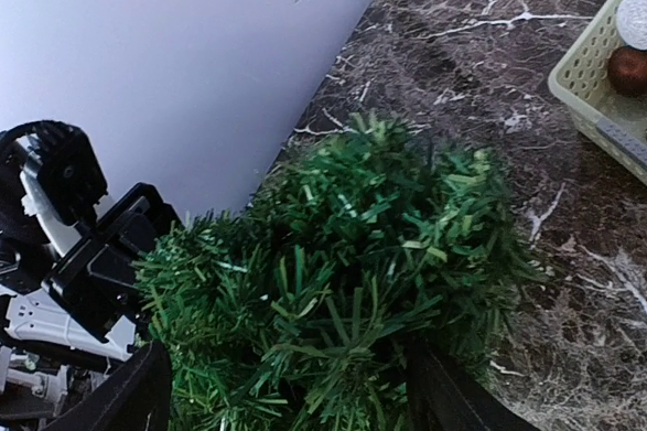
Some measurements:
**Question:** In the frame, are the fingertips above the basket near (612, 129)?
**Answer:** No.

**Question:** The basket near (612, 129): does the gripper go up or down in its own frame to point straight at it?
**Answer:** It's up.

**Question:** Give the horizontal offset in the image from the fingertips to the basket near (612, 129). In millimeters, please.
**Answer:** Best guess: 234 mm right.

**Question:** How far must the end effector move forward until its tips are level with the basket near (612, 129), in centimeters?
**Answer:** The basket near (612, 129) is 13.4 cm ahead.

